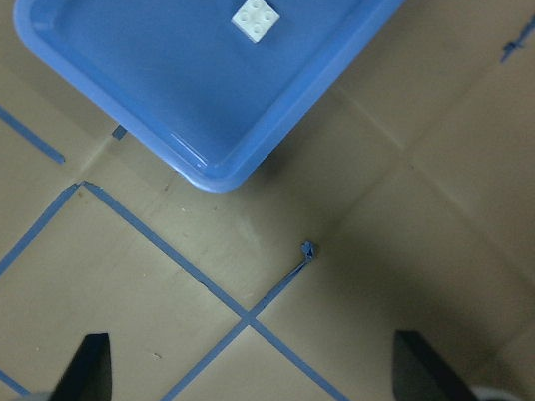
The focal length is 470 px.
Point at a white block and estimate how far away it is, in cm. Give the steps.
Pixel: (257, 17)
Edges: (242, 32), (267, 4)
Size in pixels = √((267 - 242)² + (32 - 4)²) = 38 px
Real size ≈ 3.3 cm
Depth = focal length · real size / size in pixels = 470 · 3.3 / 38 = 40.8 cm
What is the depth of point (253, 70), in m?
0.46
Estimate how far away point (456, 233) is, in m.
0.50
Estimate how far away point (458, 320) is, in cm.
52.4
